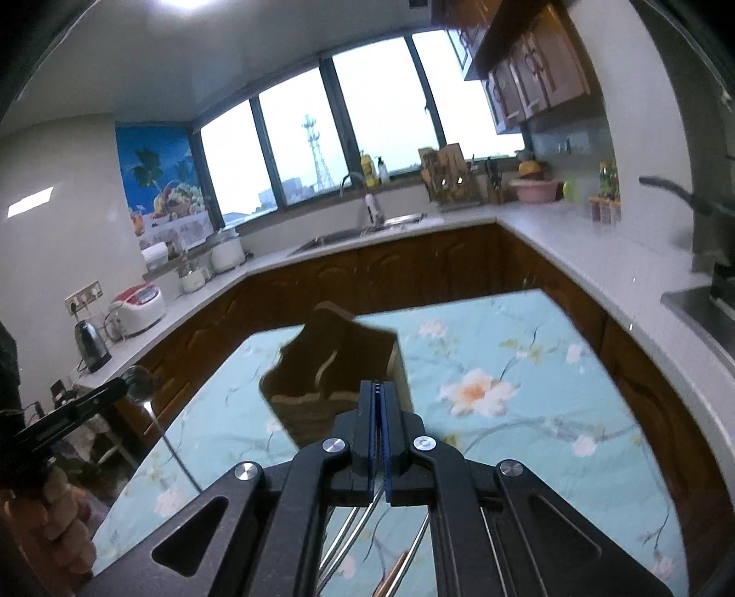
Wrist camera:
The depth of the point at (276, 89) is 1640 mm.
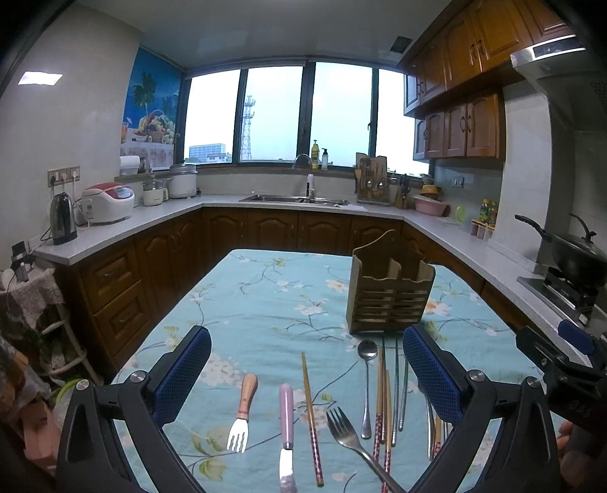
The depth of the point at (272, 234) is 1578 mm.
